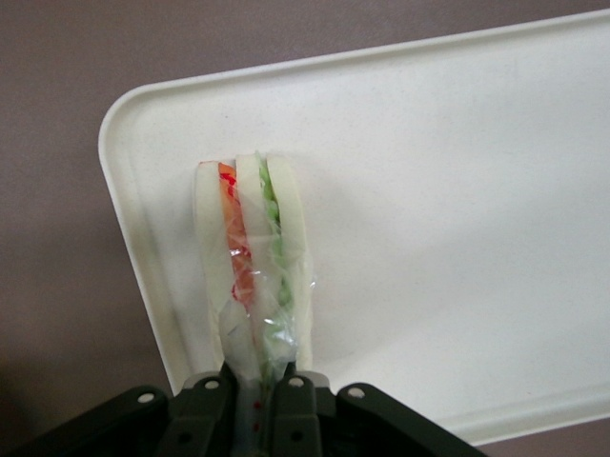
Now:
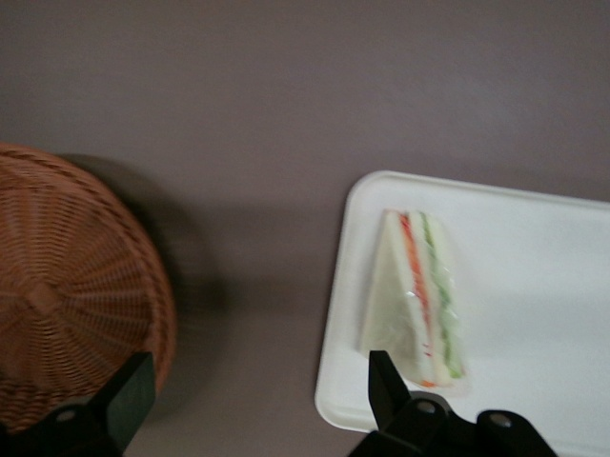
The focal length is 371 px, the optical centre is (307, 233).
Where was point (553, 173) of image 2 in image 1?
[415, 16]
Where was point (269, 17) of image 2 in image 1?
out of view
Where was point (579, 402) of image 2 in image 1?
[561, 338]
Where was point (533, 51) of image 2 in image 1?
out of view
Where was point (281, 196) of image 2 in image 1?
[5, 194]
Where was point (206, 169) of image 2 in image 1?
out of view
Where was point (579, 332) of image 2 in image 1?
[531, 246]
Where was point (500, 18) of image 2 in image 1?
out of view
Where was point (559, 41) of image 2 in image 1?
out of view
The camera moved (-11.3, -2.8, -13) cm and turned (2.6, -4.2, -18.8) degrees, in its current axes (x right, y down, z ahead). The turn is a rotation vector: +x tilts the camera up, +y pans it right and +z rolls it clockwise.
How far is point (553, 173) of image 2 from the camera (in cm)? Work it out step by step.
Same point in image 1: (415, 16)
Lens distortion: small
With the camera's turn undone = (415, 16) rotated by (-2.6, 4.2, 18.8) degrees = (505, 82)
Parallax in y = 82 - 173 = -91 px
Pixels from centre = 82 - 233 = -151 px
Depth = (focal length * move down - pixels from centre * move ahead) / parallax = (371 * (-2.8) - (-151) * (-13)) / (-91) = (-1038.8 - 1963) / (-91) = -3001.8 / (-91) = 33.0 cm
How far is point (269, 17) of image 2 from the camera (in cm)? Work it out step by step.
Same point in image 1: out of view, so can't triangulate
Depth by eye ~ 31.4 cm
